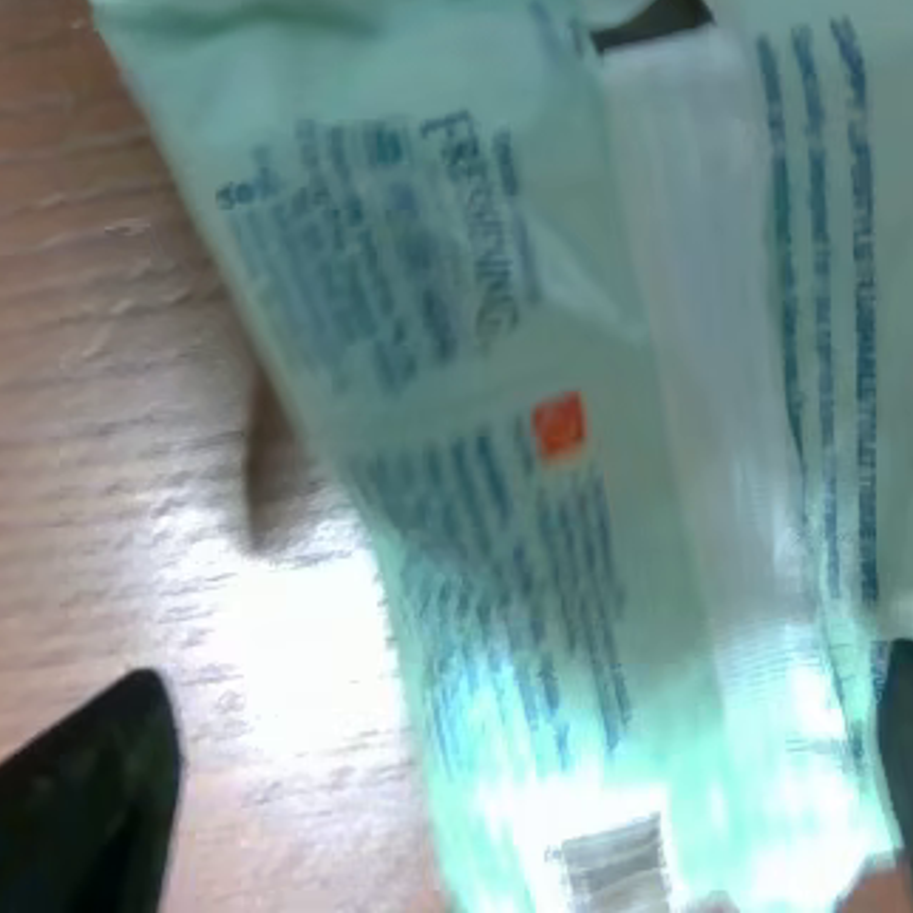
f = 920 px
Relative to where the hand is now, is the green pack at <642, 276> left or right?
Right.
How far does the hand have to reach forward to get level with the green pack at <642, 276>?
About 1.8 cm.
